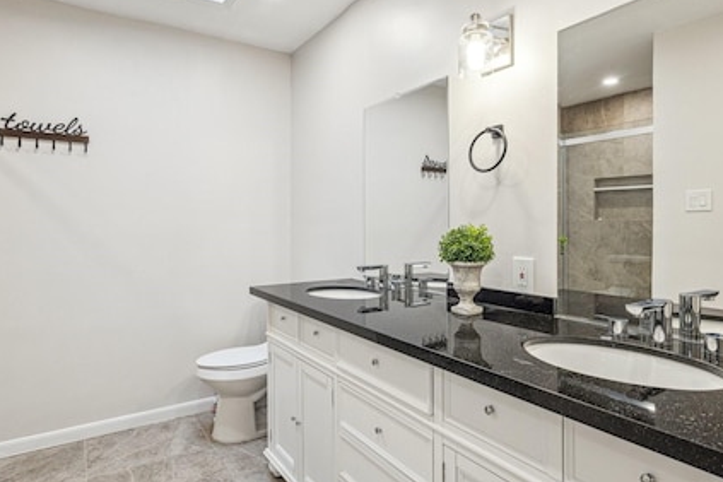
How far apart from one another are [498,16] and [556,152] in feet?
2.01

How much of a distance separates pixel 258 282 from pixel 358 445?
73.8 inches

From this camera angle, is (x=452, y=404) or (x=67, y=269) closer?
(x=452, y=404)

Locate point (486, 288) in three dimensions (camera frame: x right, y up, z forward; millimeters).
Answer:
(493, -187, 1909)

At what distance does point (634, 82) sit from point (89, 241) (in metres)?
2.76

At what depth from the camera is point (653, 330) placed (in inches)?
51.5

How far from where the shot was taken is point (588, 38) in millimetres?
1560

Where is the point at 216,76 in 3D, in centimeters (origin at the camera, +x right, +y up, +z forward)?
(-97, 110, 305)

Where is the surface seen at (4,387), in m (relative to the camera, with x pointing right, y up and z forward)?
(-1.94, -0.79, 2.44)

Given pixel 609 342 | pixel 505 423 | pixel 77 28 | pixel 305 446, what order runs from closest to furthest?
pixel 505 423 < pixel 609 342 < pixel 305 446 < pixel 77 28

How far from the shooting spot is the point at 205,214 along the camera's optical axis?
10.00 feet

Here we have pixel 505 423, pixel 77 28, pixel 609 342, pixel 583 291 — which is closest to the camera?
pixel 505 423

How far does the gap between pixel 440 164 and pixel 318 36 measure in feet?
4.71

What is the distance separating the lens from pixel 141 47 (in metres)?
2.79

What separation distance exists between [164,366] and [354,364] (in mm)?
1825

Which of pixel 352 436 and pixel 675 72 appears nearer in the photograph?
pixel 675 72

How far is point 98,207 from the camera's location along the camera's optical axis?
8.82 feet

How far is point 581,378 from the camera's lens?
3.32ft

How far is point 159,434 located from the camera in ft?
8.90

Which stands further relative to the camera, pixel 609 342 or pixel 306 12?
pixel 306 12

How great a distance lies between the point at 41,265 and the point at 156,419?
115 cm

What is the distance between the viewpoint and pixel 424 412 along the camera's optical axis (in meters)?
1.31

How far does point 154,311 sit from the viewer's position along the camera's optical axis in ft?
9.46
